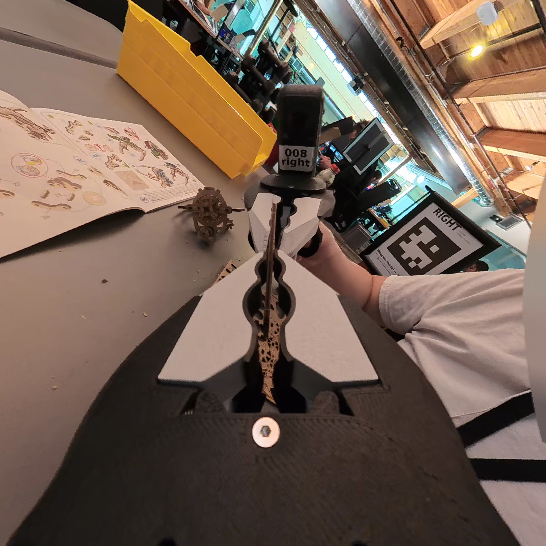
**Compute the depth of the spot at (10, 514) in camera coordinates. Answer in centimeters.**
9.3 cm

**which one is more distant the spot at (242, 39) or the spot at (461, 427)**
the spot at (242, 39)

**Could you estimate how far the spot at (430, 330) is from the camera (centimeters)?**
33.7 cm

**Tell me if the spot at (195, 221) is farther away than the spot at (24, 241). Write 1 for yes and 0 for no.**
1

